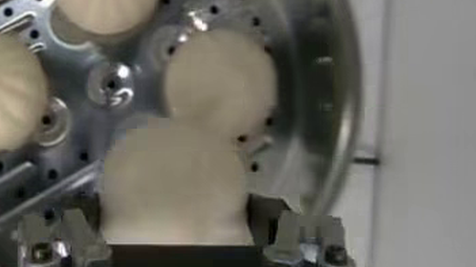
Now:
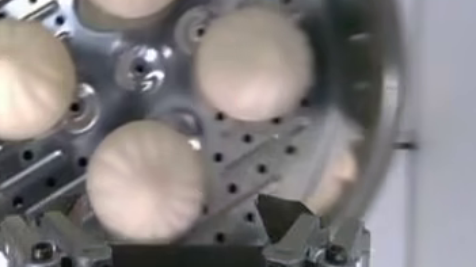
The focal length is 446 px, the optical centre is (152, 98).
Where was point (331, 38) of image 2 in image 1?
[296, 61]
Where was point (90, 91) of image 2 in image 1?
[62, 105]
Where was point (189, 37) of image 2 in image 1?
[160, 55]
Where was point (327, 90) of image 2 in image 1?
[292, 110]
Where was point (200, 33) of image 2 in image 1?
[170, 51]
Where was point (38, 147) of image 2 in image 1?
[8, 158]
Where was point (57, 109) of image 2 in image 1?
[28, 122]
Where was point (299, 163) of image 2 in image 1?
[262, 179]
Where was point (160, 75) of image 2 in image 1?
[130, 92]
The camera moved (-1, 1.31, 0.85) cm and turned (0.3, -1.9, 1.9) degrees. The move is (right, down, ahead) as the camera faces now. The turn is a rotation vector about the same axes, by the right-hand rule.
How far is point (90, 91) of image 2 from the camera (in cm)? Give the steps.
Match in image 1: (62, 105)
Lens distortion: small
Corrected for the turn = (62, 105) rotated by (-0.3, 1.9, -1.9) degrees = (78, 110)
Disparity in y = 110 − 91 = 19 px
Pixels from centre = 110 − 98 = 12 px
Depth = (focal length × move down − pixels from centre × move ahead) / disparity = (446 × 1.31 − 12 × 0.85) / 19 = (584.26 − 10.2) / 19 = 574.06 / 19 = 30.2 cm
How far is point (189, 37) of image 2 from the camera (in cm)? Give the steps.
Match in image 1: (160, 55)
Lens distortion: small
Corrected for the turn = (160, 55) rotated by (-0.3, 1.9, -1.9) degrees = (173, 57)
Disparity in y = 57 − 37 = 20 px
Pixels from centre = 57 − 98 = -41 px
Depth = (focal length × move down − pixels from centre × move ahead) / disparity = (446 × 1.31 − (-41) × 0.85) / 20 = (584.26 − (-34.85)) / 20 = 619.11 / 20 = 31.0 cm
